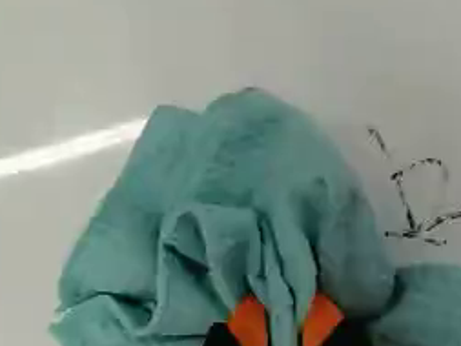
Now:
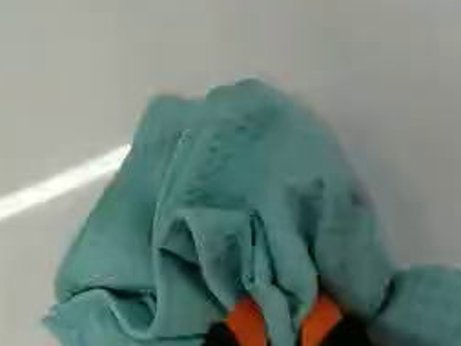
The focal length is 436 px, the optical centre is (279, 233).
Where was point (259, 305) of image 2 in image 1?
moved
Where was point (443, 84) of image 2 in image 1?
out of view
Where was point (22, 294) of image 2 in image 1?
[95, 118]
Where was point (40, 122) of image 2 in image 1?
out of view
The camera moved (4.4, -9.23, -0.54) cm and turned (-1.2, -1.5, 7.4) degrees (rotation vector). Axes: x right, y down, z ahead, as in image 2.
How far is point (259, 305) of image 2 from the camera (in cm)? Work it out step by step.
Match in image 1: it moved, so can't triangulate
Estimated depth: about 14.4 cm
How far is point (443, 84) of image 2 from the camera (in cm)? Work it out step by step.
Match in image 1: out of view, so can't triangulate
Estimated depth: about 19.5 cm
